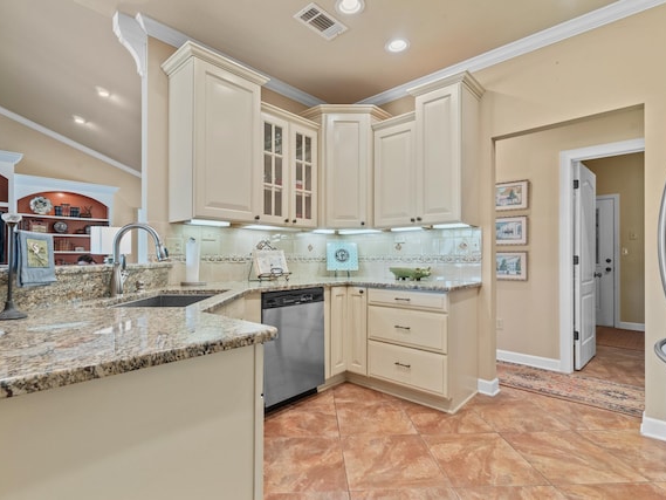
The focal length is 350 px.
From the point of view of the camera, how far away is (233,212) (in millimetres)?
2504

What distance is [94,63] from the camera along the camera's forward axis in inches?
117

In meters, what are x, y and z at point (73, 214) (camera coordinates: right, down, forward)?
(-3.37, -0.46, 4.42)

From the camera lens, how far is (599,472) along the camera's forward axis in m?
1.80

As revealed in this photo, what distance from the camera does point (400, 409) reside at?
2533 mm

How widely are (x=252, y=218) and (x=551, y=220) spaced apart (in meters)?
2.88

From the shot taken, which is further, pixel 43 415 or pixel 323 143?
pixel 323 143

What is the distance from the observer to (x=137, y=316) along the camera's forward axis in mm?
1125

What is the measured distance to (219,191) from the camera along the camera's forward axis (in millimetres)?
2423

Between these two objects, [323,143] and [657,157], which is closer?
[657,157]

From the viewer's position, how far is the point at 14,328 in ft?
3.15

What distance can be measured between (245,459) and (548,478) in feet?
5.51

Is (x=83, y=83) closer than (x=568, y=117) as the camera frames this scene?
No

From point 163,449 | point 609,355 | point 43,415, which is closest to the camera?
point 43,415

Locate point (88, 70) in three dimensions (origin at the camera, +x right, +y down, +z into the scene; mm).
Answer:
(-2215, -1621, 3085)

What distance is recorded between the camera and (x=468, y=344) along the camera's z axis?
8.97 feet

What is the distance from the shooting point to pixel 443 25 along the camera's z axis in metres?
2.43

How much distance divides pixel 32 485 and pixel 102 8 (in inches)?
110

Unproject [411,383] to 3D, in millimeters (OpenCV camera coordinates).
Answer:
(585, 997, 2592)

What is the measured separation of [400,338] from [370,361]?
35cm

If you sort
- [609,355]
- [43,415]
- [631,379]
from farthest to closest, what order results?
[609,355], [631,379], [43,415]

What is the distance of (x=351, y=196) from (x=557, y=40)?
1895mm

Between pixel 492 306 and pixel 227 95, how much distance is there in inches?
103
